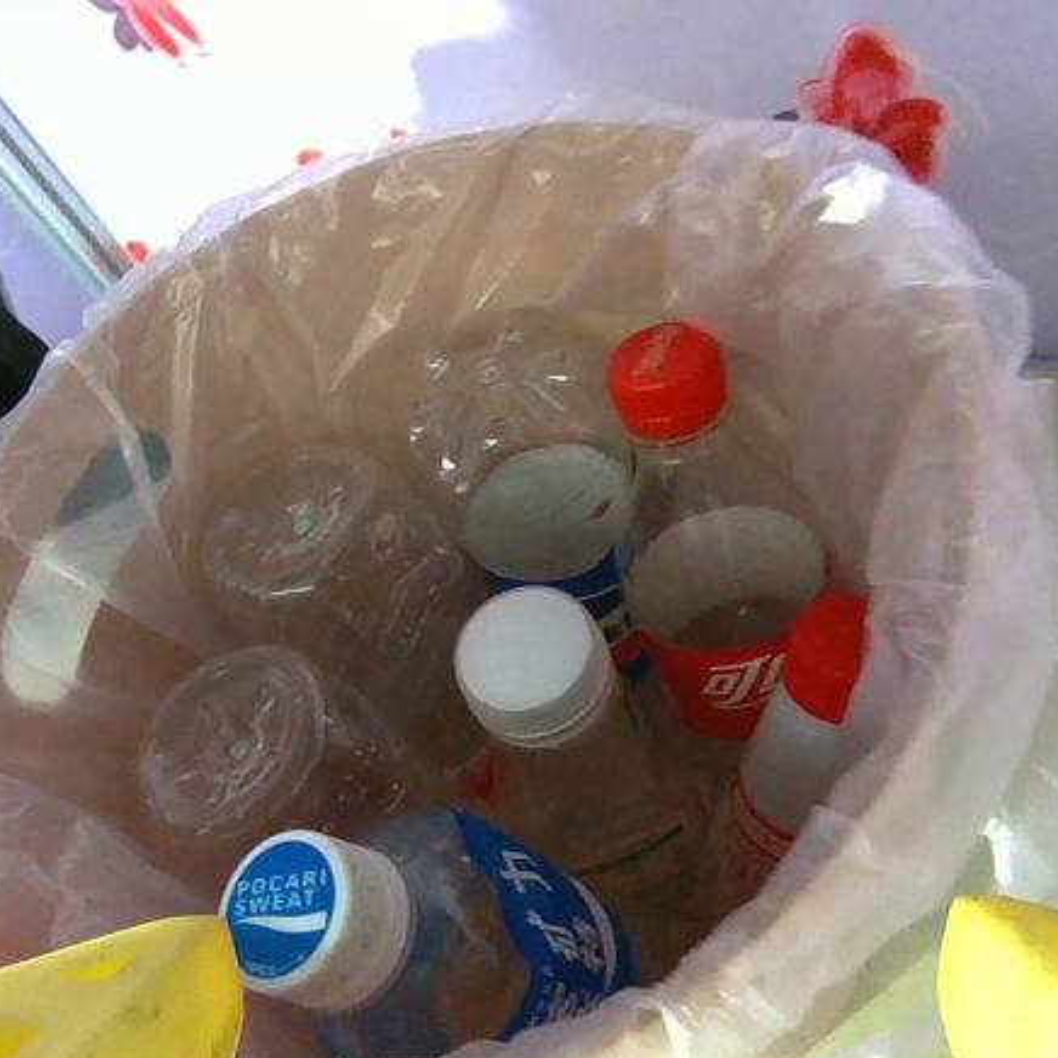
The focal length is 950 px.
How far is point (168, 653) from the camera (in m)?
0.257
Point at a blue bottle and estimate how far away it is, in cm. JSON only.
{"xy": [430, 935], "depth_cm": 19.1}
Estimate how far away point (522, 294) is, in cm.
26.2
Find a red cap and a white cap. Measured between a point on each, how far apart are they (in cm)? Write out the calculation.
Red cap: pixel (668, 382), depth ≈ 23.5 cm
White cap: pixel (532, 661), depth ≈ 24.6 cm
Offset in the image plane ≈ 7.8 cm
Depth offset = 24.6 − 23.5 = 1.1 cm
Total distance = √(offset in the image plane² + depth offset²) = √(7.8² + 1.1²) = 7.9 cm
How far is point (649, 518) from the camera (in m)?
0.275
